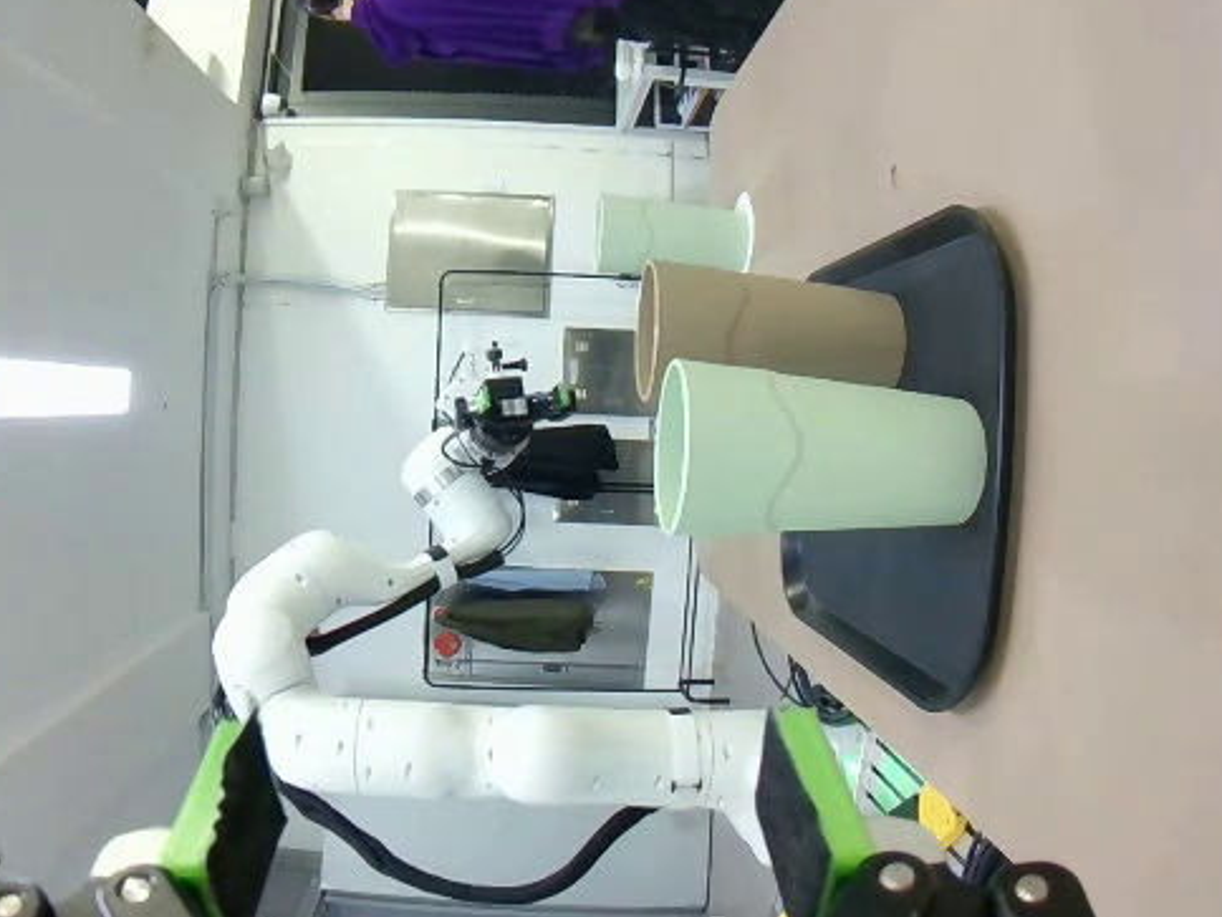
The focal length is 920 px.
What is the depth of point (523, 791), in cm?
90.9
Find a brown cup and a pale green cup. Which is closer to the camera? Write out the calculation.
Brown cup: pixel (708, 314), depth ≈ 50.3 cm
Pale green cup: pixel (763, 450), depth ≈ 40.3 cm
Depths: 40.3 < 50.3
Answer: pale green cup
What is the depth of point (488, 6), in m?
2.214
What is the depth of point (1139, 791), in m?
0.268
